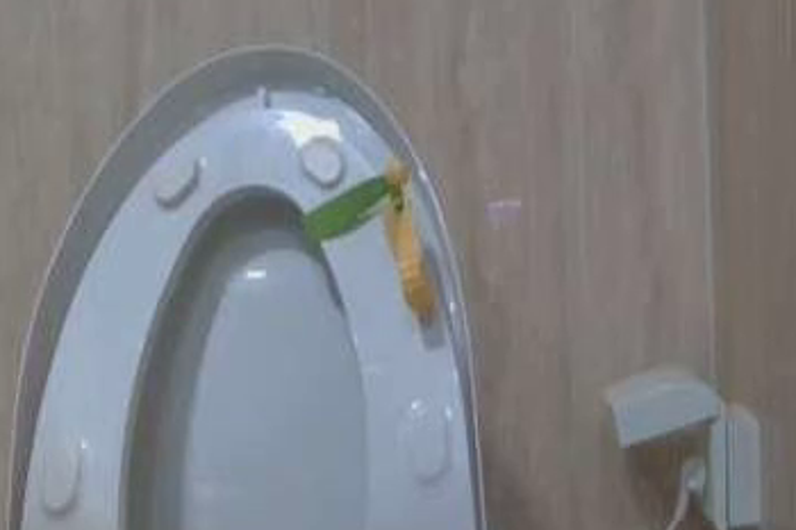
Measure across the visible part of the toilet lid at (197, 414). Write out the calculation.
Physical span ≈ 37.1 cm
Endpoints: (16, 429), (472, 393)
Span in the image = √((472 − 16)² + (429 − 393)²) = 457 px
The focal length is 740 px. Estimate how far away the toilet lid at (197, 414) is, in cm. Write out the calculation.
Distance from the camera = focal length × physical span ÷ span in the image = 740 × 37.1 ÷ 457 = 60.1 cm
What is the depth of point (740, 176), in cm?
82.9
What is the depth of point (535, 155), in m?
0.935
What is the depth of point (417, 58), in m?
0.921
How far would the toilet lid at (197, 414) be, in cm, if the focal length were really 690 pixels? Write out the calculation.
Distance from the camera = focal length × physical span ÷ span in the image = 690 × 37.1 ÷ 457 = 56.0 cm
